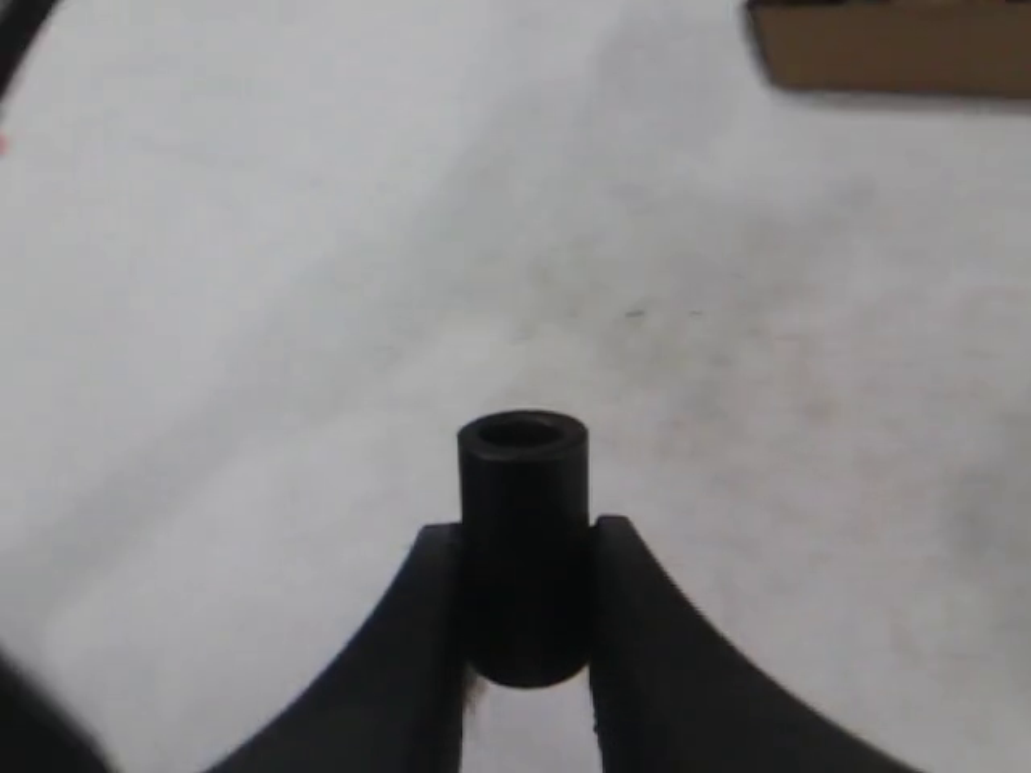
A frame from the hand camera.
[request] The black sleeve, length end to end? Round it.
[reply] 4 centimetres.
[request] For my lab report, what is the width of the black sleeve? Round it.
[reply] 2 centimetres.
